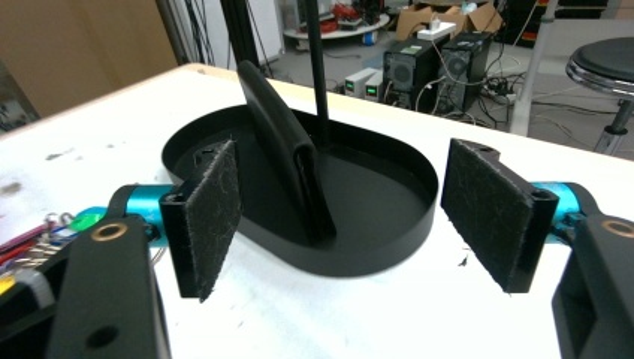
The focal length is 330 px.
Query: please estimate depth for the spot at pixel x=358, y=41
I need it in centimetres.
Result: Roughly 299cm.
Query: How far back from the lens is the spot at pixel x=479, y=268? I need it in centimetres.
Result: Approximately 23cm.
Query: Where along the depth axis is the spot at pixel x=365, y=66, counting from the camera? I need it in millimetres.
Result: 2426mm, roughly.
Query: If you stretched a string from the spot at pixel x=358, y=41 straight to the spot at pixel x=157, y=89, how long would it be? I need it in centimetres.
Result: About 272cm, straight-line.
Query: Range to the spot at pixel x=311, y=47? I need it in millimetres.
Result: Somewhere near 296mm.
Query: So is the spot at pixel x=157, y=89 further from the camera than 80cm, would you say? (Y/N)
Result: N.
